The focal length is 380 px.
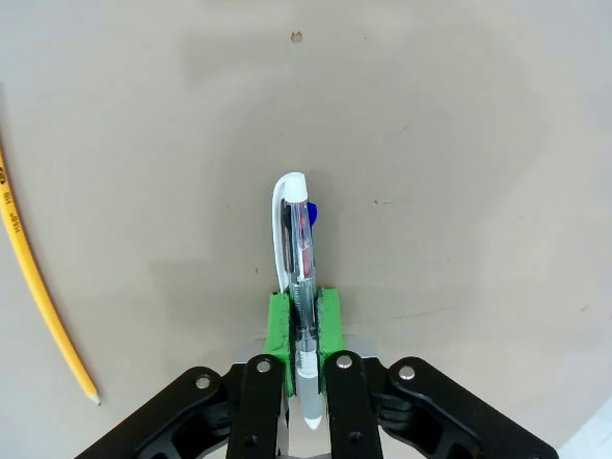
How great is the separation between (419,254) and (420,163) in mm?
37

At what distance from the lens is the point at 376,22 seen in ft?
0.33

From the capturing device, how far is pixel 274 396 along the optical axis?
90 millimetres

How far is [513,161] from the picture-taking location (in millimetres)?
124

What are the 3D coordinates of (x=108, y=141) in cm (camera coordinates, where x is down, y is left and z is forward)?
(-3.0, 6.8, 11.5)

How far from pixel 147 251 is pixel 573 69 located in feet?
0.58

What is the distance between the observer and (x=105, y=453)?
6.9cm

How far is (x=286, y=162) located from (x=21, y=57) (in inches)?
4.19

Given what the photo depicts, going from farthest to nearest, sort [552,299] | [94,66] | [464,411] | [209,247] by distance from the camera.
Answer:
[552,299], [209,247], [94,66], [464,411]

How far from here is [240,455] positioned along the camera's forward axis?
0.233ft

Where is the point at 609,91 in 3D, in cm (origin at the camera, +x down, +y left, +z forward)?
(-5.6, -12.3, 10.9)

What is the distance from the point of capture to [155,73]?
4.16 inches

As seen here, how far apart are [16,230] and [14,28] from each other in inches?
3.24

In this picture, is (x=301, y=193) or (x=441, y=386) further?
(x=301, y=193)

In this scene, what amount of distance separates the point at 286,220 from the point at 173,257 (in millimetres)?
47

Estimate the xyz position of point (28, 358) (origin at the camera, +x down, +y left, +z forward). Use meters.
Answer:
(0.076, 0.163, 0.170)

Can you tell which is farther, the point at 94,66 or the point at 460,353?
the point at 460,353

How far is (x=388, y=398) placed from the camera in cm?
9.4

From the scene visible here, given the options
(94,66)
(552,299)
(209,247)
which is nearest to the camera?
(94,66)

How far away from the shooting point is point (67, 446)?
0.22 meters

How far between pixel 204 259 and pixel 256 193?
0.112 feet

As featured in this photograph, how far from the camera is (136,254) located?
137 mm
